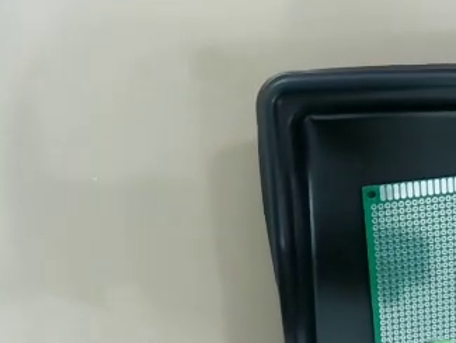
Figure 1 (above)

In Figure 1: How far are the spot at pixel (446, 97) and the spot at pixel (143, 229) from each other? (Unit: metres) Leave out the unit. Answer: 0.116
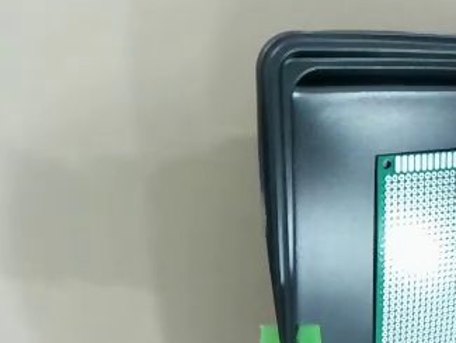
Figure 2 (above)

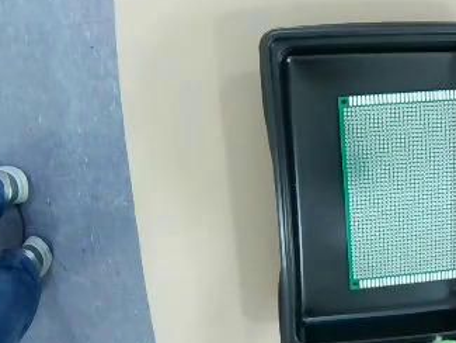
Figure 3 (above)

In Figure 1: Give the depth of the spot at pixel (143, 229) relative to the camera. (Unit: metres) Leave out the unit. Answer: 0.187
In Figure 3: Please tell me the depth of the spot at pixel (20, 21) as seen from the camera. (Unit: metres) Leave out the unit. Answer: 1.155
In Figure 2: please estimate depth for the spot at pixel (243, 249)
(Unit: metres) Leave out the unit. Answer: 0.184
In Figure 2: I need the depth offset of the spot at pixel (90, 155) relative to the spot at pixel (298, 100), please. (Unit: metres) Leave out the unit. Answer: 0.040
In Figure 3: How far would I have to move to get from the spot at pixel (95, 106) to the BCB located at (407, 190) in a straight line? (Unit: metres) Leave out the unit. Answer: 1.004
